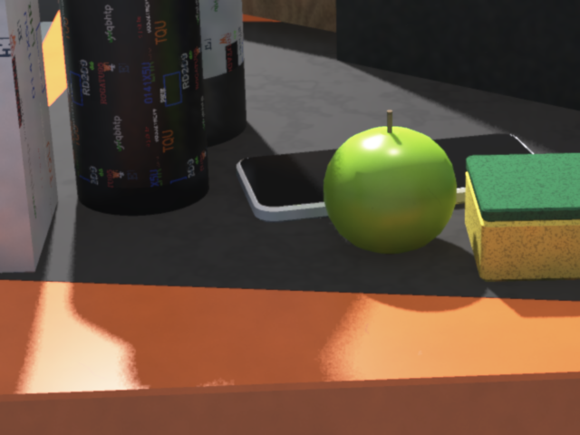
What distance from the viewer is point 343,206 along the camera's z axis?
0.616 meters

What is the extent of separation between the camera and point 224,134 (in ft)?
2.567

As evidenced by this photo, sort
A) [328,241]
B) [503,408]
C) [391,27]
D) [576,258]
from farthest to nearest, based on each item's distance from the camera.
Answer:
[391,27] > [328,241] > [576,258] > [503,408]

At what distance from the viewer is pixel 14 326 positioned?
22.95 inches

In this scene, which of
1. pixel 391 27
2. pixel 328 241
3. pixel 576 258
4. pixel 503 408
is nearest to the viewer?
pixel 503 408

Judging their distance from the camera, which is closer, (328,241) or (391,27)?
(328,241)

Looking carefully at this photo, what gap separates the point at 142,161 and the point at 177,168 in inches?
0.73

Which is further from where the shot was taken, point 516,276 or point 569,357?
point 516,276

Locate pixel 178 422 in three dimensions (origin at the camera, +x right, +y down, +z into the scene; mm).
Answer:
(-43, 79, 536)

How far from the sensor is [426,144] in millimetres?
620

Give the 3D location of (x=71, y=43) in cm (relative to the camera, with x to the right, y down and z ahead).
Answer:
(-10.5, -8.3, 66.8)

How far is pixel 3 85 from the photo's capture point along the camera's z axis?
23.46 inches

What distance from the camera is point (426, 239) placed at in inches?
24.50

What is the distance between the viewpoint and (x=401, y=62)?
891 millimetres

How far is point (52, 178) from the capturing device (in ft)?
2.272

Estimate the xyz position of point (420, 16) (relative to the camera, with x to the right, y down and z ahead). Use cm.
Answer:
(8.1, -12.6, 87.0)

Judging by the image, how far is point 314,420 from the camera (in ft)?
1.762

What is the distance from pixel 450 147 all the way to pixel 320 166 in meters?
0.074

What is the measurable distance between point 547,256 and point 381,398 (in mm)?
114

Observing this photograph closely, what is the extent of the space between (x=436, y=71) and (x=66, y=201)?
0.278m

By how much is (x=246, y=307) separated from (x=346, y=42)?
1.189 feet

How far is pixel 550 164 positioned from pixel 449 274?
74 mm

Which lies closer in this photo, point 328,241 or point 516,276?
point 516,276
